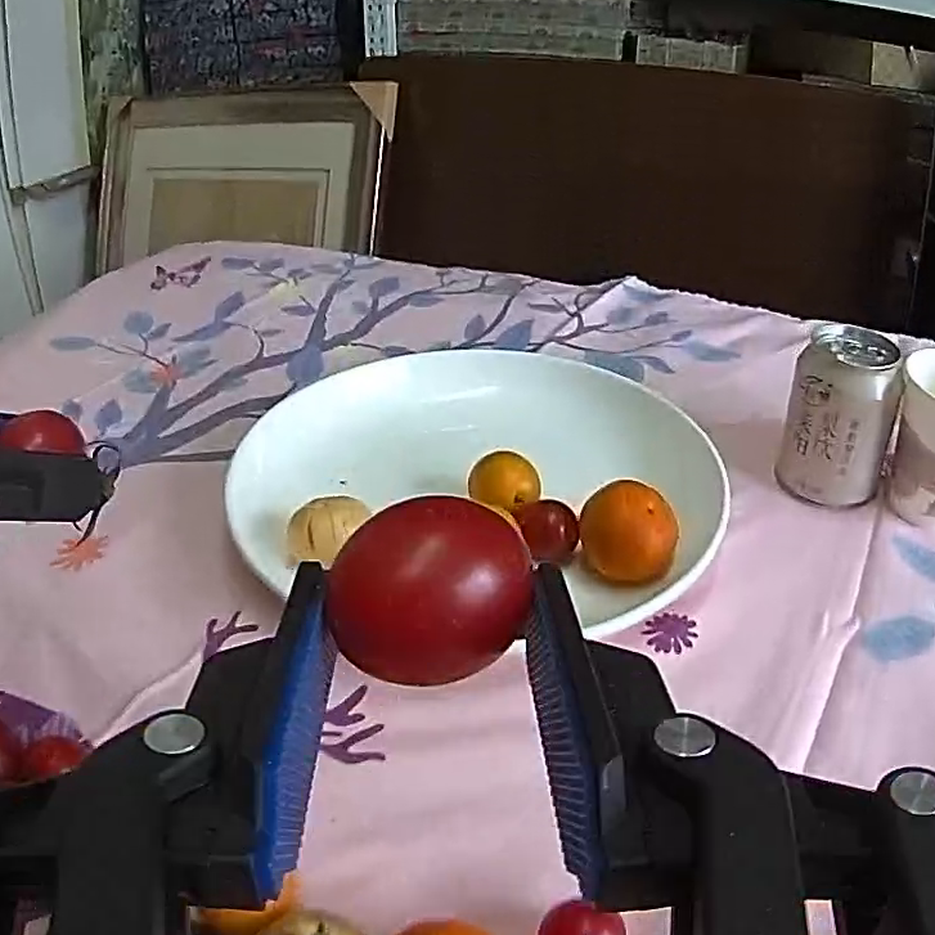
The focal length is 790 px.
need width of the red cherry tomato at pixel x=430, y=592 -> Edge to edge, the red cherry tomato at pixel x=430, y=592 spans 3.0 cm.
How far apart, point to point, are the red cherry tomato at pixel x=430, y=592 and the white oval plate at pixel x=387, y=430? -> Straight-line distance, the red cherry tomato at pixel x=430, y=592 to the white oval plate at pixel x=387, y=430: 37.3 cm.
